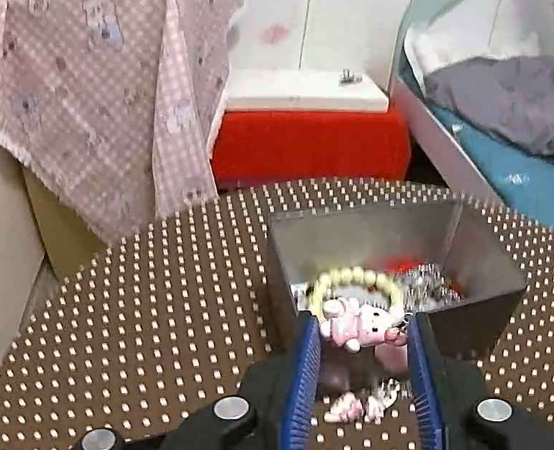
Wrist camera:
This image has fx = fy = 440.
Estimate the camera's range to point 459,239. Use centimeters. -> 30.9
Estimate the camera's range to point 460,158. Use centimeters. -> 118.7
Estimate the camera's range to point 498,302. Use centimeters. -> 23.1
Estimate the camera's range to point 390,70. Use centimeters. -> 170.1
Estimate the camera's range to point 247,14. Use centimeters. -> 152.7
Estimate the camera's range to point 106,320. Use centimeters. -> 29.3
